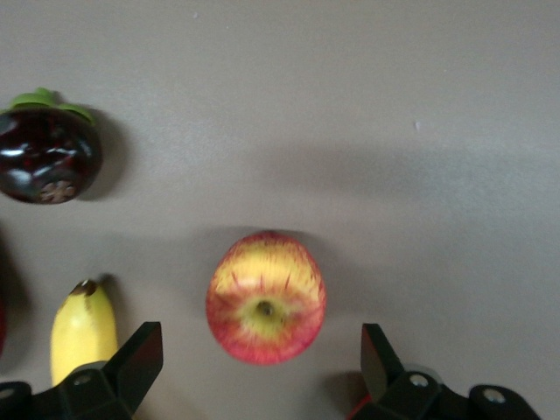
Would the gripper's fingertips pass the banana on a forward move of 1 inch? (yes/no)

no

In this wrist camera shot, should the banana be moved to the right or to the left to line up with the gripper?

right

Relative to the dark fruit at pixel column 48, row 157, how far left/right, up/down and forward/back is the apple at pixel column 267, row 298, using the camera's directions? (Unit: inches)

4.7 to the right, 3.0 down, 0.1 back

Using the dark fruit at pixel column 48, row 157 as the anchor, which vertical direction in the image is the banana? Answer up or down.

down

